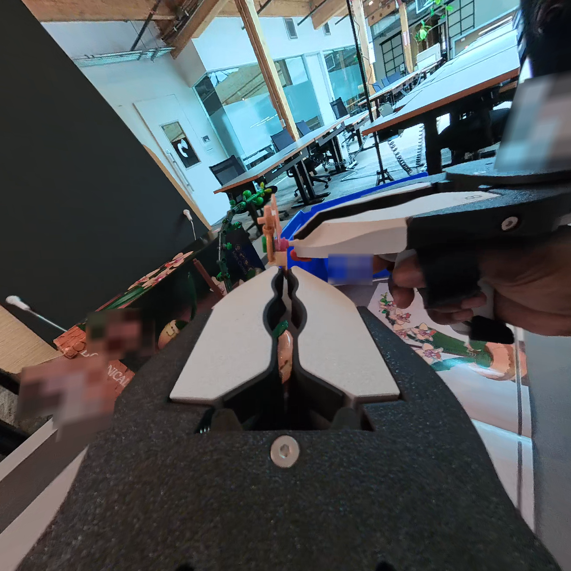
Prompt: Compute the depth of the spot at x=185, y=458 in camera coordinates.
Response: roughly 4.9 centimetres

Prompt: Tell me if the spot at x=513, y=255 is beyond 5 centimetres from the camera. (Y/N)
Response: Y

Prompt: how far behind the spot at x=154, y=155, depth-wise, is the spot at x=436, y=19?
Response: roughly 413.6 centimetres

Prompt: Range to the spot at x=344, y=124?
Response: roughly 359.4 centimetres

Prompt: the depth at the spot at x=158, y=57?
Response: roughly 434.1 centimetres

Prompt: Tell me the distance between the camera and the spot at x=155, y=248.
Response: roughly 39.9 centimetres

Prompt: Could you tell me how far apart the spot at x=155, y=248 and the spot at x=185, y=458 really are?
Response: roughly 41.2 centimetres

